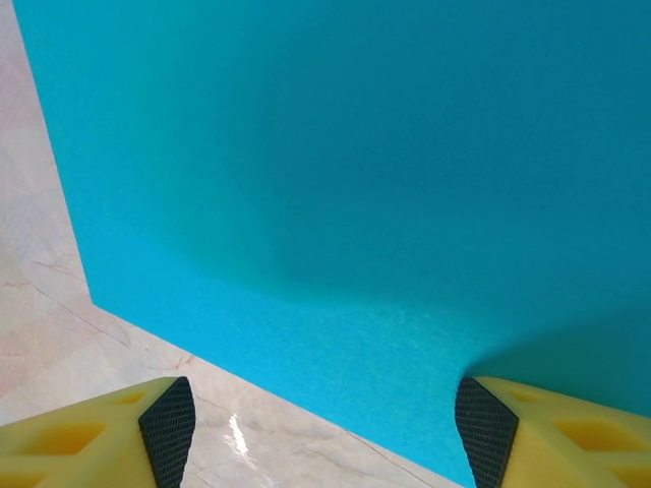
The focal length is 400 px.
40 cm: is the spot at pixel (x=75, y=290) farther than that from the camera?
no
